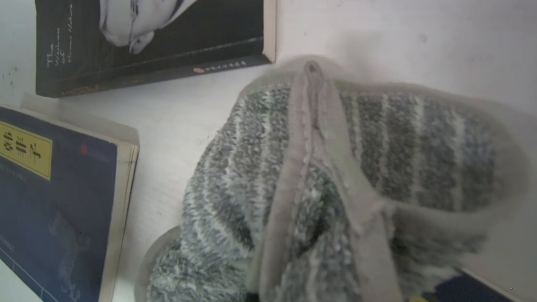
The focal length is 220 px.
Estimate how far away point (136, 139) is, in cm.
14.3
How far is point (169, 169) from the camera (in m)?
0.131
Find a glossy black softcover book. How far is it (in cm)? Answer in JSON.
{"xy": [146, 16], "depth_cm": 13.1}
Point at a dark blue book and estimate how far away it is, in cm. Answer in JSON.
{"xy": [59, 169], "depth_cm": 16.6}
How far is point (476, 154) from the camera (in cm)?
7.5
